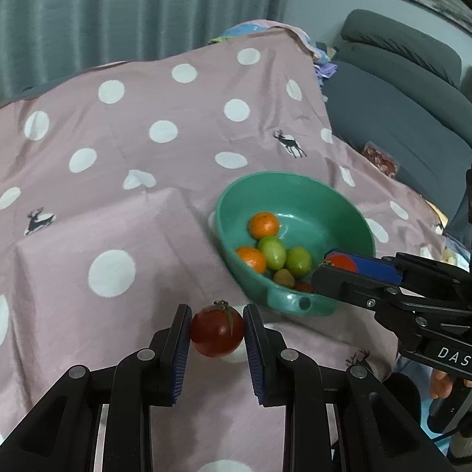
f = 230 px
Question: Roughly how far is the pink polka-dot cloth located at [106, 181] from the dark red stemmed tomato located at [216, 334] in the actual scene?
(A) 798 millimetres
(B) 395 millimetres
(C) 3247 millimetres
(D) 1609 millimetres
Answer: (B)

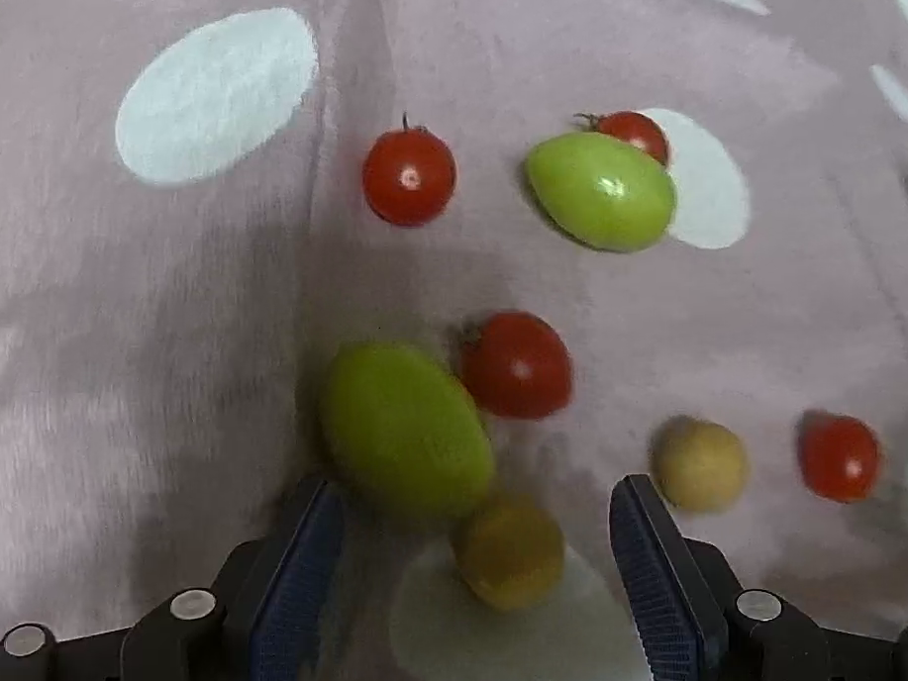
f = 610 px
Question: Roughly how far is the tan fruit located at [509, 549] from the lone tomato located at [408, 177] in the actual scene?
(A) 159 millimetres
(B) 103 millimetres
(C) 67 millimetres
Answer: (B)

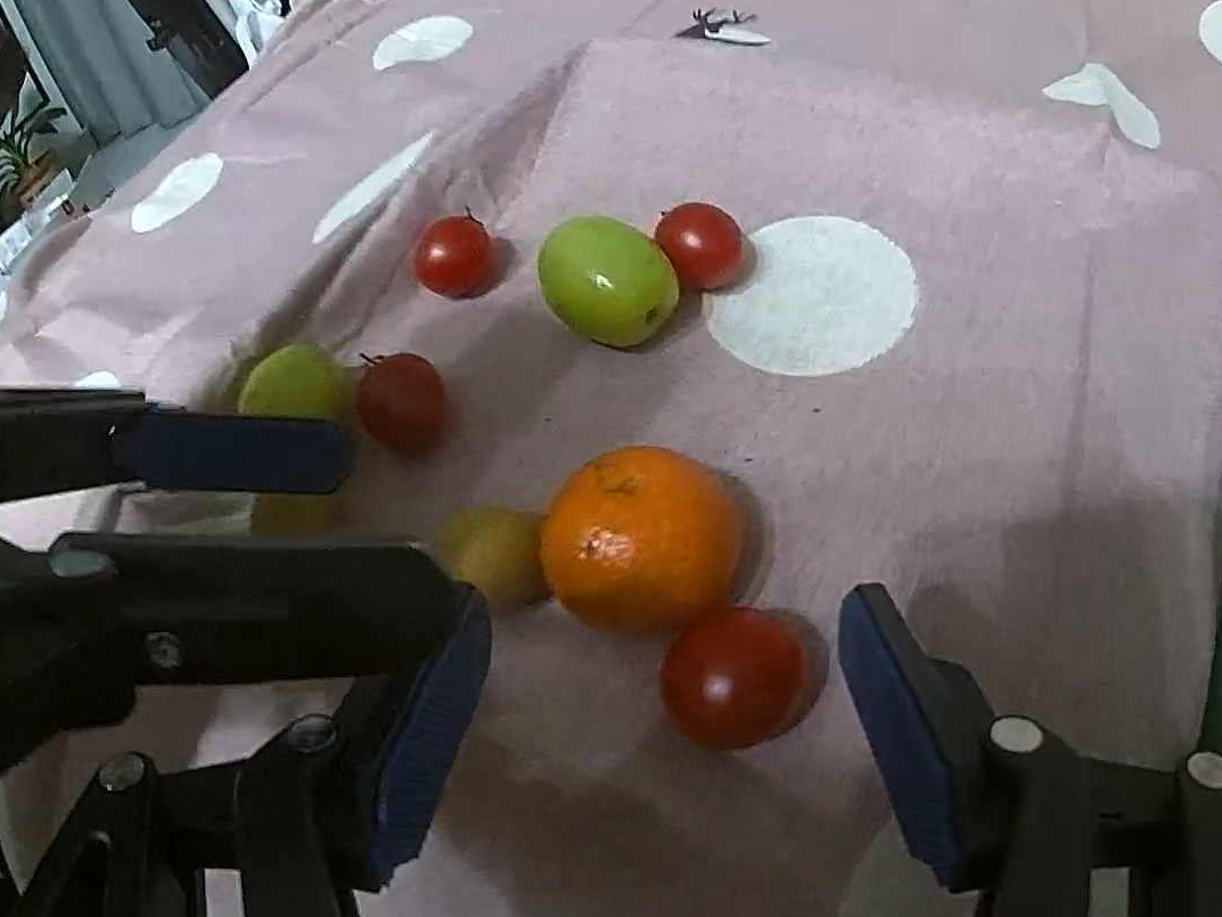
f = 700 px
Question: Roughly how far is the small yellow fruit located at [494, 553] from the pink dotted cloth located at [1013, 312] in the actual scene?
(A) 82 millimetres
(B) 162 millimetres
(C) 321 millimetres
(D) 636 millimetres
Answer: (B)

